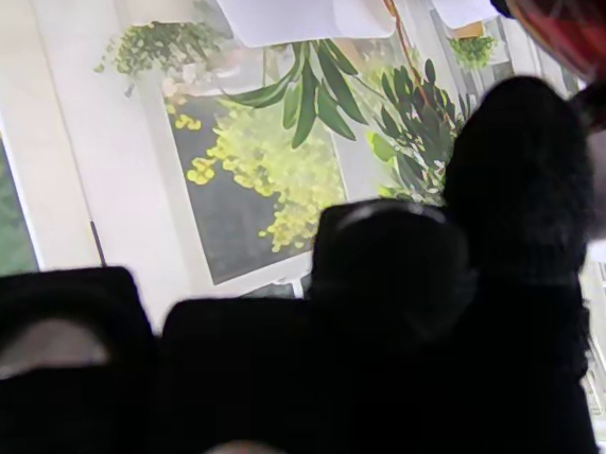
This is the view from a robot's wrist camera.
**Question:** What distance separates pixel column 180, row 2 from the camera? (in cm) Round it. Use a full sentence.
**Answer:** The distance from the camera to pixel column 180, row 2 comes out to 53 cm.

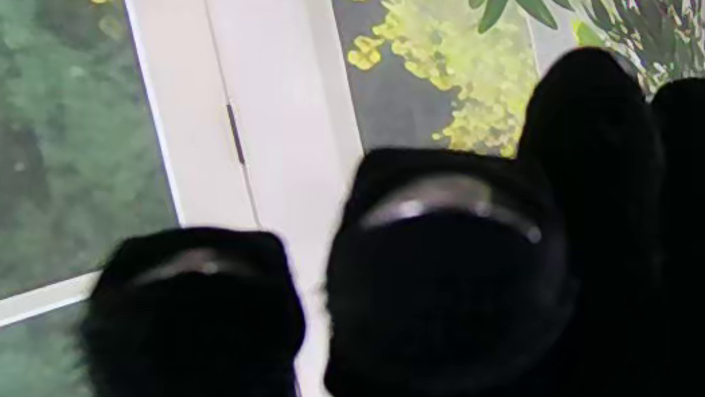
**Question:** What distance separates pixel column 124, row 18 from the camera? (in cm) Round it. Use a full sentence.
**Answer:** The distance from the camera to pixel column 124, row 18 comes out to 46 cm.

